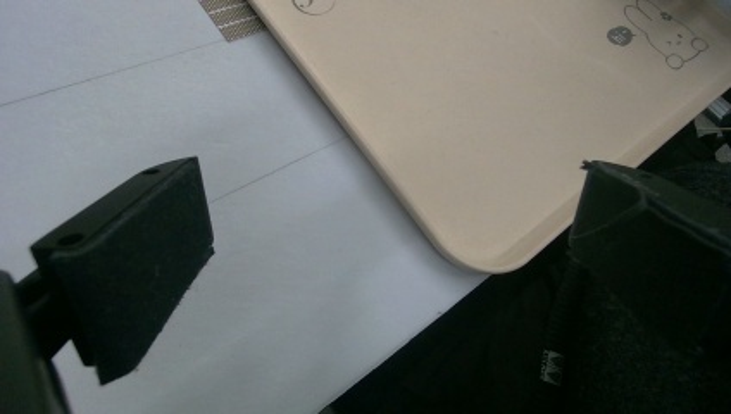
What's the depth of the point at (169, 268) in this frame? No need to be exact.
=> Approximately 7 centimeters.
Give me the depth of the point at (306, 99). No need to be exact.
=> Approximately 22 centimeters.
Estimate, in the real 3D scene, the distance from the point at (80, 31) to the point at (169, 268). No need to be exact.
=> Approximately 21 centimeters.
